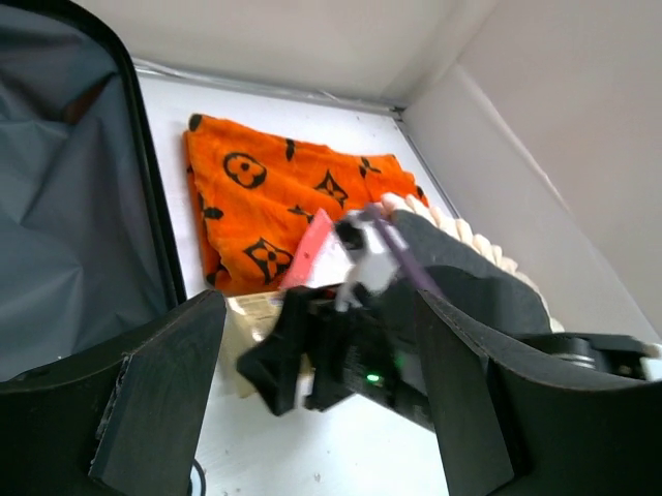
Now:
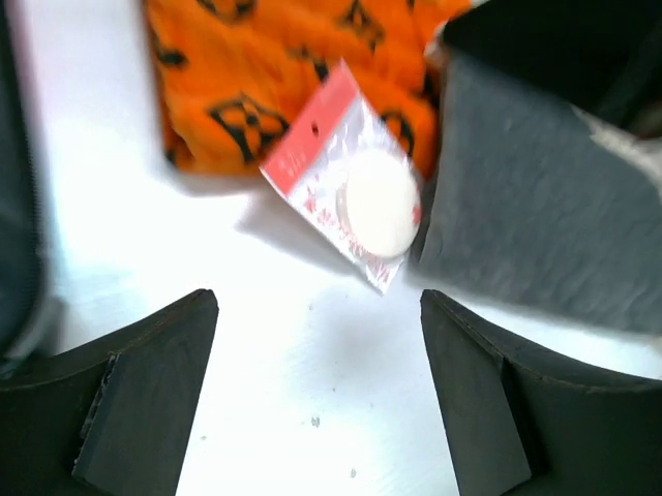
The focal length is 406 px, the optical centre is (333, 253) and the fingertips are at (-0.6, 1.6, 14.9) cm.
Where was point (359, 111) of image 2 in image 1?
[333, 241]
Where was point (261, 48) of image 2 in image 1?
[271, 207]
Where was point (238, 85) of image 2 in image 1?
[258, 232]
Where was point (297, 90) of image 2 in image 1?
[297, 235]
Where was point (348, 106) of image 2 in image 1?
[326, 239]
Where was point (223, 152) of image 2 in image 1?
[253, 277]
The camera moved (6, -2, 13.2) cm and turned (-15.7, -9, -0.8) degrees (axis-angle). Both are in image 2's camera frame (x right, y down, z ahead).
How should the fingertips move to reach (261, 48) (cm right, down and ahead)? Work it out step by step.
In image 1: (271, 207)
Lens distortion: small
Corrected for the turn = (271, 207) rotated by (15.7, 9, 0.8) degrees = (335, 88)
Shift in x = 335 − 261 = 74 px
Pixels from centre = 335 − 333 = 2 px
Depth = (focal length × move right − pixels from centre × move ahead) / shift = (406 × 6 − 2 × 13.2) / 74 = (2436 − 26.4) / 74 = 2409.6 / 74 = 32.6 cm
Right of the camera ≈ -5.9 cm
Down from the camera ≈ -16.7 cm
Offset = (right, down, depth) − fingertips = (-5.9, -16.7, 32.6) − (-0.6, 1.6, 14.9) = (-5.3, -18.3, 17.7) cm
Between the fingers? no
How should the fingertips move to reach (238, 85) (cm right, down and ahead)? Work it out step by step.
In image 1: (258, 232)
Lens distortion: small
Corrected for the turn = (258, 232) rotated by (15.7, 9, 0.8) degrees = (322, 116)
Shift in x = 322 − 238 = 84 px
Pixels from centre = 322 − 333 = -11 px
Depth = (focal length × move right − pixels from centre × move ahead) / shift = (406 × 6 − (-11) × 13.2) / 84 = (2436 − (-145.2)) / 84 = 2581.2 / 84 = 30.7 cm
Right of the camera ≈ -7.3 cm
Down from the camera ≈ -12.9 cm
Offset = (right, down, depth) − fingertips = (-7.3, -12.9, 30.7) − (-0.6, 1.6, 14.9) = (-6.7, -14.5, 15.8) cm
Between the fingers? no
